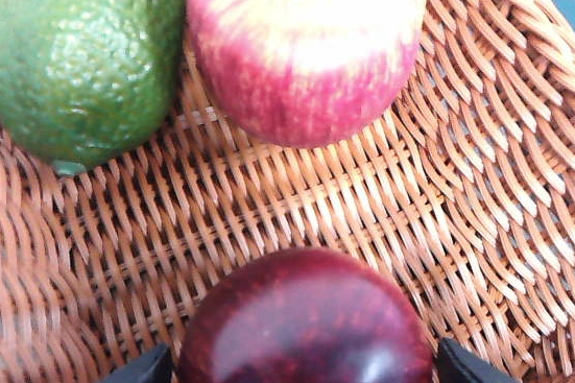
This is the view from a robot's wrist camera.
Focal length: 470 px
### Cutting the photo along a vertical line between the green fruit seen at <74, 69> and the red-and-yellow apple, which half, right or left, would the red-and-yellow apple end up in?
right

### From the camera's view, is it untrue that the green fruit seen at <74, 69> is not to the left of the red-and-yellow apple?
yes

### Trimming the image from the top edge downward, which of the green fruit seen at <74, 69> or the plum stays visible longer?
the plum

